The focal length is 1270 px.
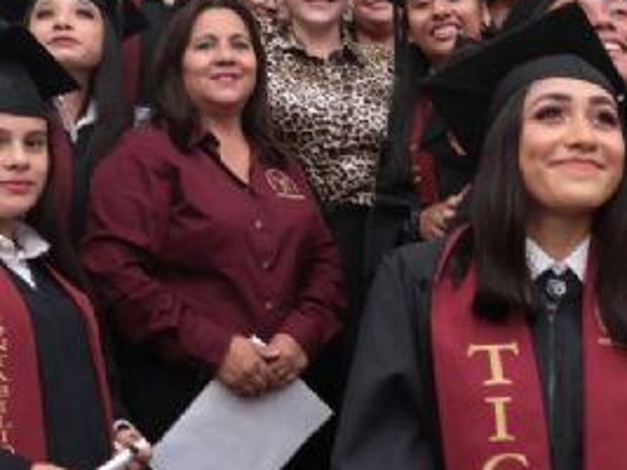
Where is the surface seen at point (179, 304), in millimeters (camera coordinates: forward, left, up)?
(3105, 322, -164)

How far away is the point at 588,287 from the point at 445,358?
312mm

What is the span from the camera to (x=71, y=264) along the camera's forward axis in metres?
2.90

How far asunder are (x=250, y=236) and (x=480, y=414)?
1115 millimetres

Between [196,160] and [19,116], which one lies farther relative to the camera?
[196,160]

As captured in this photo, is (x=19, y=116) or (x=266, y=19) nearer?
(x=19, y=116)

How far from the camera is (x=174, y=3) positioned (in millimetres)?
4477

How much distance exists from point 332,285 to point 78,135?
33.7 inches

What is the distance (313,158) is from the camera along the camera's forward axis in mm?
3754

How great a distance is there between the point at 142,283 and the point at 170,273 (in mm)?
172

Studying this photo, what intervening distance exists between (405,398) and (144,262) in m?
1.09

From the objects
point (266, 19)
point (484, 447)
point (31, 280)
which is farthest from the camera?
point (266, 19)

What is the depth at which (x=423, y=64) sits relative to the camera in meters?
3.88

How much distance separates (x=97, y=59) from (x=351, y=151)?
78cm

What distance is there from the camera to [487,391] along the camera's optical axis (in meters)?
2.26

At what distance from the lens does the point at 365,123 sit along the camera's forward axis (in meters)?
3.79

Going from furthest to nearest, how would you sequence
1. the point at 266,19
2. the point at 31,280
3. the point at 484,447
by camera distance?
the point at 266,19 → the point at 31,280 → the point at 484,447

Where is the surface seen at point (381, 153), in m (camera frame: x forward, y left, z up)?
(3.70, -0.20, 0.24)

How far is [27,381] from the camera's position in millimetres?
2611

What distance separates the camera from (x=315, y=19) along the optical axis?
3.88 m

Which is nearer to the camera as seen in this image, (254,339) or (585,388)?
(585,388)

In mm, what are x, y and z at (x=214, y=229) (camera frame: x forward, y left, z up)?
(3193, 246, 17)

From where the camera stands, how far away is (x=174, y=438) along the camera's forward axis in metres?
3.01
